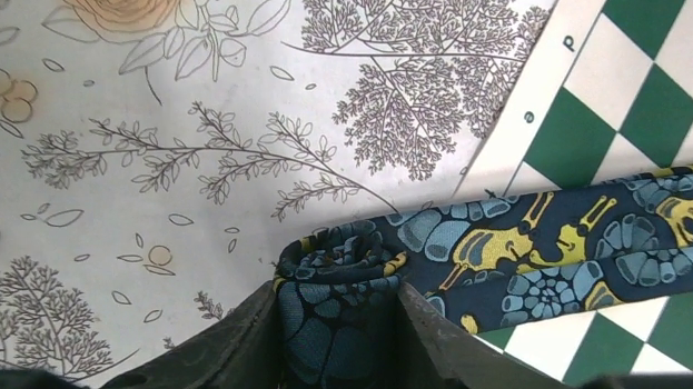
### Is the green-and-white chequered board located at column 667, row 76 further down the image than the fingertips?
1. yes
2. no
2. no

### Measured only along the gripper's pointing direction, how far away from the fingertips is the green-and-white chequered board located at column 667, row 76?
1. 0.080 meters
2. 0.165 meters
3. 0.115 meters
3. 0.115 meters

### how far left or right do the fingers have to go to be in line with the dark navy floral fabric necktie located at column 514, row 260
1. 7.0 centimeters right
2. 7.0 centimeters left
1. 7.0 centimeters right

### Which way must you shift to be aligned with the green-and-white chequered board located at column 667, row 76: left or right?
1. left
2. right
2. right

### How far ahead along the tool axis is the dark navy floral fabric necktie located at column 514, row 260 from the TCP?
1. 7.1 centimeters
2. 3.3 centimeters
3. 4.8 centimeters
2. 3.3 centimeters

